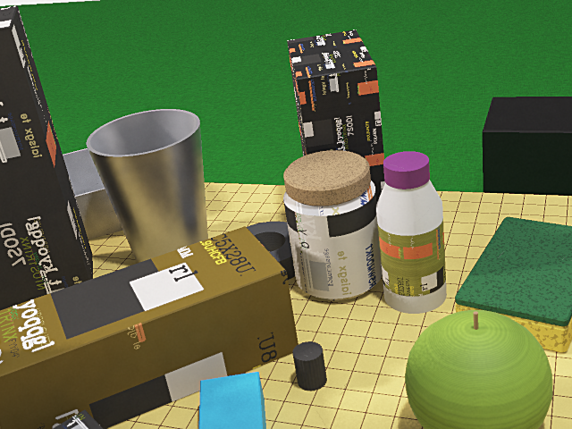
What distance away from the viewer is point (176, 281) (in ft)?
1.68

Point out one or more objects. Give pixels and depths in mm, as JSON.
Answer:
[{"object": "cap", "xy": [309, 365], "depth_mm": 492}, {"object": "bottle", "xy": [411, 235], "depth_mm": 526}, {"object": "cup", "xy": [154, 179], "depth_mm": 600}, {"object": "jar", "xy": [332, 224], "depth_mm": 545}]

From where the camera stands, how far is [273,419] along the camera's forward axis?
1.590 ft

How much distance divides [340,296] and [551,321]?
0.15 m

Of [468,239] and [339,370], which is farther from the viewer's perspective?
[468,239]

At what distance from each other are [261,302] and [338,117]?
0.518 ft

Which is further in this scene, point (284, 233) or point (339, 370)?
point (284, 233)

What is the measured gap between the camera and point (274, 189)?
75.4 cm

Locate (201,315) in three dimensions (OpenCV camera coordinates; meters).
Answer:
(-0.053, 0.063, 0.493)

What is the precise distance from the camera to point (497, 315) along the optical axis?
0.43 meters

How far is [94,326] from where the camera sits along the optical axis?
48.0 cm

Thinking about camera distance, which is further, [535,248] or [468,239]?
[468,239]

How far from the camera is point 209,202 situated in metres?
0.75

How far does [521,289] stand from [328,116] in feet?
0.60

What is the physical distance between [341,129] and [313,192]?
74 millimetres

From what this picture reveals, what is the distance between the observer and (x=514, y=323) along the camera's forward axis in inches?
16.90

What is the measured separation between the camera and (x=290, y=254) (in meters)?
0.61

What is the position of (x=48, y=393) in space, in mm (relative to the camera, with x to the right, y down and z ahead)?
(-141, 106, 469)
